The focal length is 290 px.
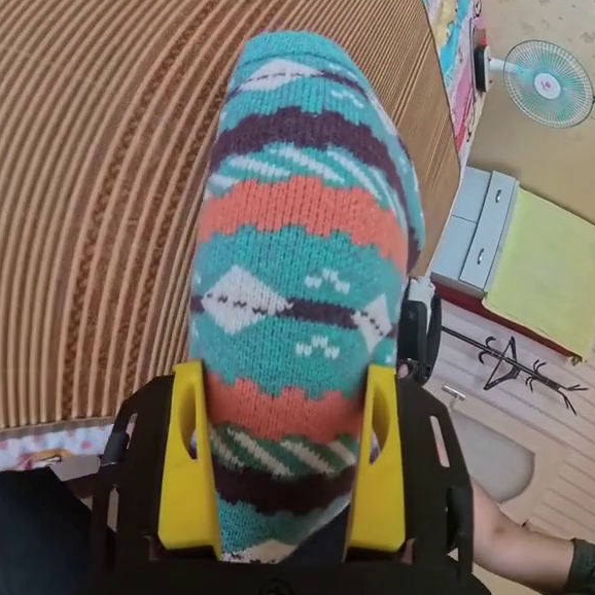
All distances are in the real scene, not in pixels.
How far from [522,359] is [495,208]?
1.188m

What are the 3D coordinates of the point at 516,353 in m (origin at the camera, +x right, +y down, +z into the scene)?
(1.758, 0.351, 1.910)

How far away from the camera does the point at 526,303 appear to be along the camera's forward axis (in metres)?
1.754

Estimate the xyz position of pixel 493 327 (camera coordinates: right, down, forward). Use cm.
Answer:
(159.1, 16.9, 204.3)

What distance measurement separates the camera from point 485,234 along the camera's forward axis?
1899mm

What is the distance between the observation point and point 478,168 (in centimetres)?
200.0

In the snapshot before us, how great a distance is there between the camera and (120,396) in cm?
26.1

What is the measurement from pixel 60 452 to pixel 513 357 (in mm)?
2625

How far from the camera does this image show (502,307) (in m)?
1.833

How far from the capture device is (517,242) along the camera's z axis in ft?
6.029

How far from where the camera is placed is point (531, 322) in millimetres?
1719

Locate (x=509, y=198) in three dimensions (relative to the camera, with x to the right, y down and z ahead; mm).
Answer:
(1580, -843, 1844)

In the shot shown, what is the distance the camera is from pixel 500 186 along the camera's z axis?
1879 millimetres

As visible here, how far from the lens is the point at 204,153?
0.237 m
